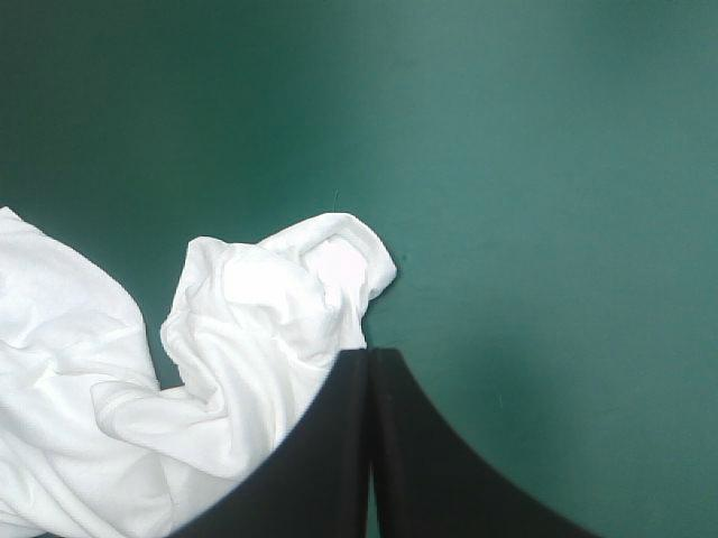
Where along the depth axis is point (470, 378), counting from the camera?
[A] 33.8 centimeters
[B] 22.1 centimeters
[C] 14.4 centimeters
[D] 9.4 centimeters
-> [A] 33.8 centimeters
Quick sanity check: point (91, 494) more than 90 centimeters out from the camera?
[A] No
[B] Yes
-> [A] No
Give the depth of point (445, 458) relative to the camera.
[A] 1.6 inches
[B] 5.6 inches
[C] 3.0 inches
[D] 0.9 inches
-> [C] 3.0 inches
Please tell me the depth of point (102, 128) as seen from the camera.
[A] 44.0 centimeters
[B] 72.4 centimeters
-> [A] 44.0 centimeters
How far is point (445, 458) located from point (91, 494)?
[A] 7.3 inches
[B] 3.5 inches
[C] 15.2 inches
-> [C] 15.2 inches
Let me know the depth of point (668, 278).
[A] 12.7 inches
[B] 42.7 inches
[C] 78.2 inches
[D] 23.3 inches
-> [A] 12.7 inches
